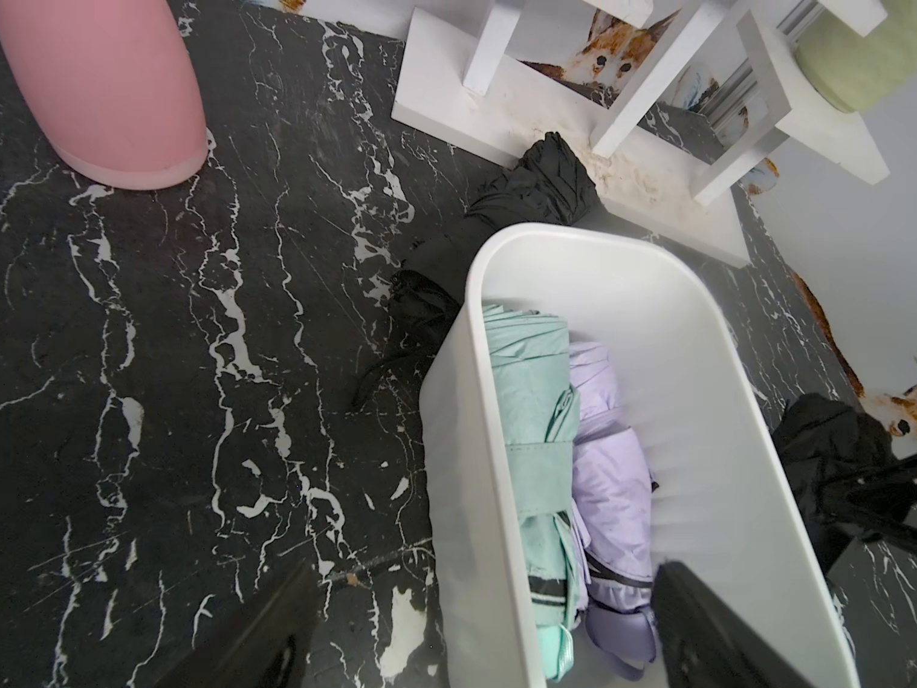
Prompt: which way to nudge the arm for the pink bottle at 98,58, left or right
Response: left

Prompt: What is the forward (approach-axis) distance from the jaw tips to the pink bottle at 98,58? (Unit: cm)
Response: about 17.2 cm

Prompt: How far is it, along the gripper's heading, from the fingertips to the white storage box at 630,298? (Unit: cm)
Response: about 18.0 cm

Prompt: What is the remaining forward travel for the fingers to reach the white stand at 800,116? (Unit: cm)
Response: about 33.6 cm

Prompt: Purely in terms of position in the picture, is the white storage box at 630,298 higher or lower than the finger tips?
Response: higher

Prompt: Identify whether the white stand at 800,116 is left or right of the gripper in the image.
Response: right

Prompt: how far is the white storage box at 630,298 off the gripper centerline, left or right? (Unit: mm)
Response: 89 mm right

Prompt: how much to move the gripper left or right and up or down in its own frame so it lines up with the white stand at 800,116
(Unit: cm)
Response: 27.0 cm right / 10.1 cm up

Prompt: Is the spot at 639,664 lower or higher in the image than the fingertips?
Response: lower

